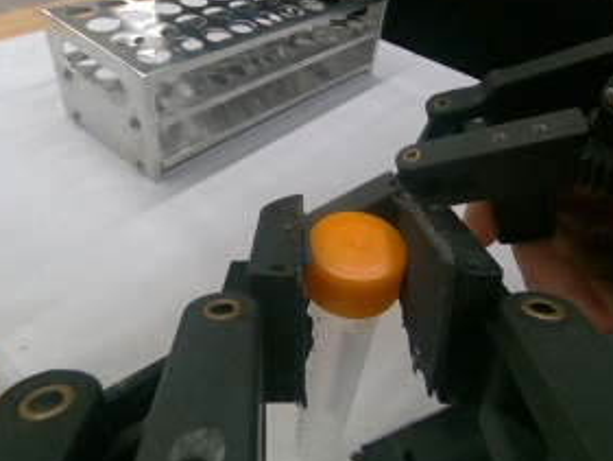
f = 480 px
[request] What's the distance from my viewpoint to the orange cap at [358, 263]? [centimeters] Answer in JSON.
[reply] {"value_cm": 9.8}
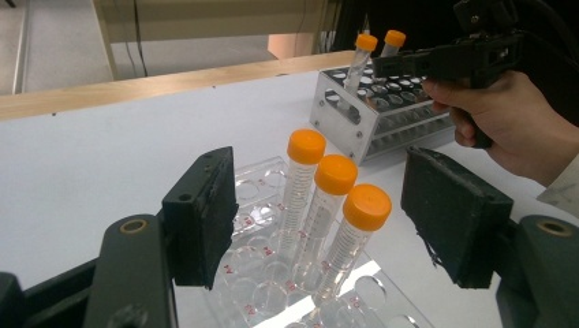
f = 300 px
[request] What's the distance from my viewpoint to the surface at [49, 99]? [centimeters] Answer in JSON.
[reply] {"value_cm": 40.3}
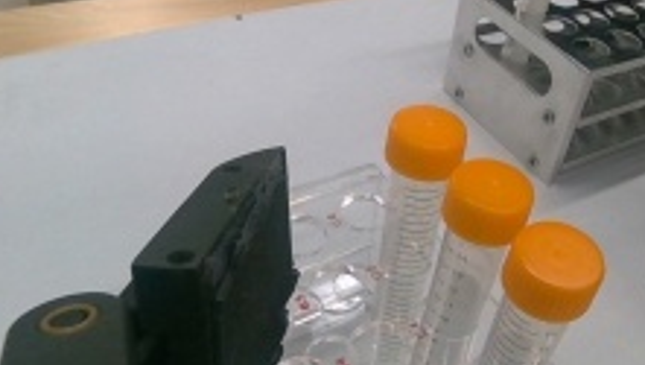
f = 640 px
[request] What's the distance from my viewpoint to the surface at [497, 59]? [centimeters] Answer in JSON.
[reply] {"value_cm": 34.5}
